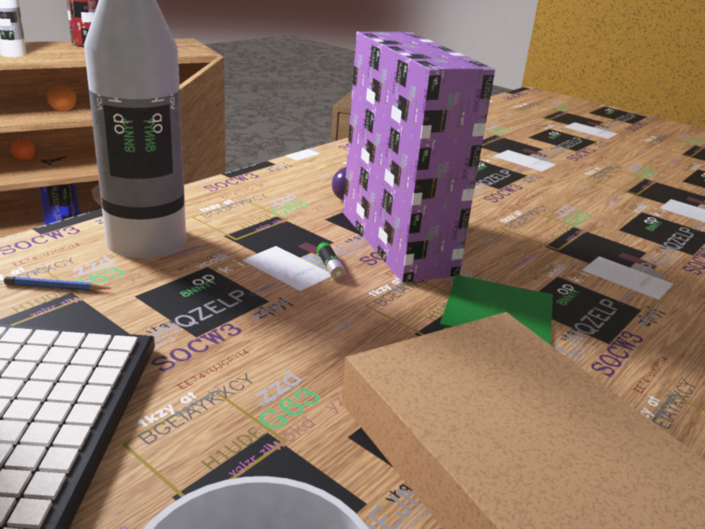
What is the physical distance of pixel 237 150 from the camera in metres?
3.507

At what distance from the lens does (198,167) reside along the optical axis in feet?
5.700

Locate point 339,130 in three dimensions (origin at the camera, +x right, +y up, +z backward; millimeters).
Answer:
(-40, 419, -2100)

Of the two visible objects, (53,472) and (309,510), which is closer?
(309,510)

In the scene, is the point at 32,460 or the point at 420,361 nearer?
the point at 32,460

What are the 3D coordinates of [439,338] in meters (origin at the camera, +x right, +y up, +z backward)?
(0.062, -0.052, -0.477)

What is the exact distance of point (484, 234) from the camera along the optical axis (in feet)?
2.406

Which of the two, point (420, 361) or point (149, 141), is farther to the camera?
point (149, 141)

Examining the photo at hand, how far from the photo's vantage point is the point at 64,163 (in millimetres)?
1898

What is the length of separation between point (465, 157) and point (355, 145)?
150mm

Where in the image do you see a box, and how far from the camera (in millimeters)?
(414, 150), 572 millimeters

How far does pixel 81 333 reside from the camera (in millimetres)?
489

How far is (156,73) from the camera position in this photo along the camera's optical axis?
21.95 inches

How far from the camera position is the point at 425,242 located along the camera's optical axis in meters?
0.612

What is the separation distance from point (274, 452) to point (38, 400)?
153 mm

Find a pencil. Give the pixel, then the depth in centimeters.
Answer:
(53, 283), 56.7 centimeters

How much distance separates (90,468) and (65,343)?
12.2 centimetres

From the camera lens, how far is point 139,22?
0.542 meters

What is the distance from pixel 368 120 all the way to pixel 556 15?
32.61 inches
